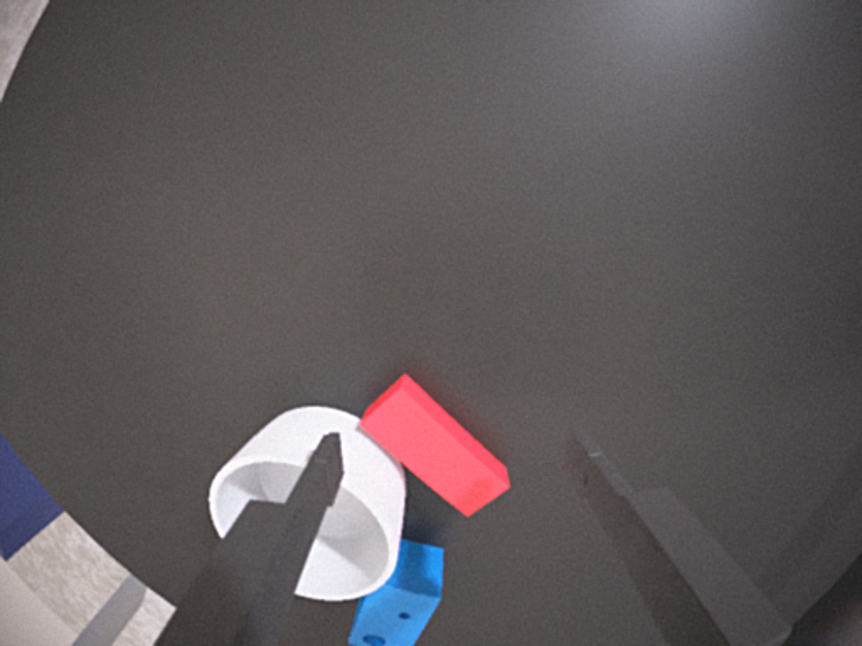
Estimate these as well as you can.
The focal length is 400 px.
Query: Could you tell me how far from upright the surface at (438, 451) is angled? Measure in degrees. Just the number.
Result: 90
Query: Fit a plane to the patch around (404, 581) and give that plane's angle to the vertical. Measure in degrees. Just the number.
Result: 1
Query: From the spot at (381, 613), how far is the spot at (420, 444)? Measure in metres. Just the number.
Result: 0.13
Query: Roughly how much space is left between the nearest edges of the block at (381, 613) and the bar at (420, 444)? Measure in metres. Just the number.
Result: 0.05
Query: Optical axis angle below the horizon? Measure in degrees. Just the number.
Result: 77
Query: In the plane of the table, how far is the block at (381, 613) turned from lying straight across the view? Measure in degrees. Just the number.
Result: 73
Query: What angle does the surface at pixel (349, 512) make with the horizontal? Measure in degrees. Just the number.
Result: 0
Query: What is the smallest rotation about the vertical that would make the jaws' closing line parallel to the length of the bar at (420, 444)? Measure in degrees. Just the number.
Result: 46
